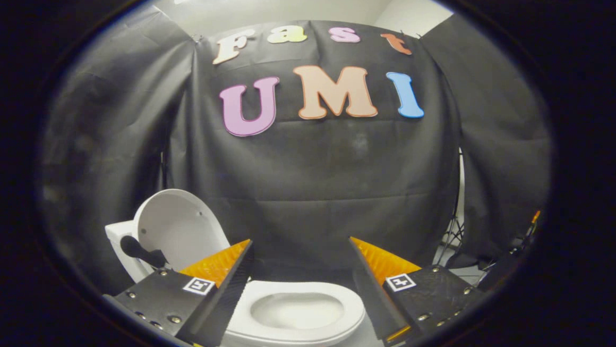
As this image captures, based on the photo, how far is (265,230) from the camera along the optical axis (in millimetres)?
763

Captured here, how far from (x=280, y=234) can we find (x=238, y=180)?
1.145ft

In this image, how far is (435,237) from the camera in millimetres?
721

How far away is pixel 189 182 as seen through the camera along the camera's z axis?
2.399 feet

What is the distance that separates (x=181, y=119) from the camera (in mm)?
733

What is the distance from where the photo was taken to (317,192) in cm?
75.2

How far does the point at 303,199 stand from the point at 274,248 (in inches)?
12.53

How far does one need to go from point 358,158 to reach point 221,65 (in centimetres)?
106.2

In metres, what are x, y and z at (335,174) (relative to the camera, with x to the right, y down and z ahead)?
(0.119, 0.002, 0.750)

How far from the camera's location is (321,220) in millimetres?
746

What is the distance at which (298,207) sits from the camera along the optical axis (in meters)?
0.76

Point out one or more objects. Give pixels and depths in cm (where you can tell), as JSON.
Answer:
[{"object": "black cloth backdrop", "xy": [318, 175], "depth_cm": 75.6}, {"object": "rounded white plastic toilet lid", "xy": [180, 228]}, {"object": "white tank", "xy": [114, 238]}, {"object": "thin stand leg", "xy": [453, 233]}, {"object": "white ceramic toilet", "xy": [297, 318]}]

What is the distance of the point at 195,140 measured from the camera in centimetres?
77.8

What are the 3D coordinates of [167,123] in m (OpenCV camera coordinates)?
(-0.739, -0.309, 0.660)

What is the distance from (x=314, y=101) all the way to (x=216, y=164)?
594 mm
